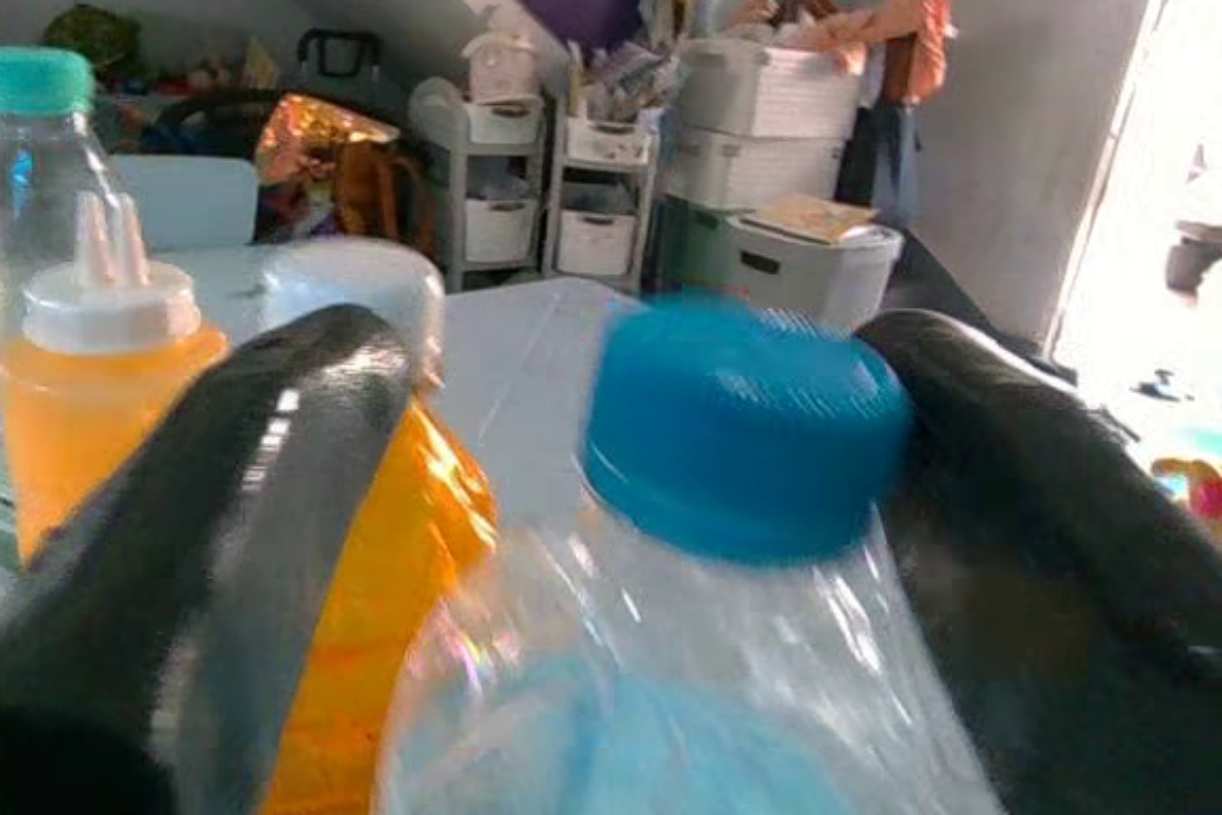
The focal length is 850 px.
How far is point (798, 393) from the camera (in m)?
0.076
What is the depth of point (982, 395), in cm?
7.7
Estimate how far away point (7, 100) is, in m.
0.238
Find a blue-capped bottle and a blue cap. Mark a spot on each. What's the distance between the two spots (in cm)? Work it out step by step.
Blue-capped bottle: at (32, 155), depth ≈ 24.4 cm
Blue cap: at (746, 436), depth ≈ 7.4 cm
Gap in the image plane ≈ 17.3 cm
Depth gap = 24.4 − 7.4 = 17.0 cm
Total distance = √(gap in the image plane² + depth gap²) = √(17.3² + 17.0²) = 24.3 cm
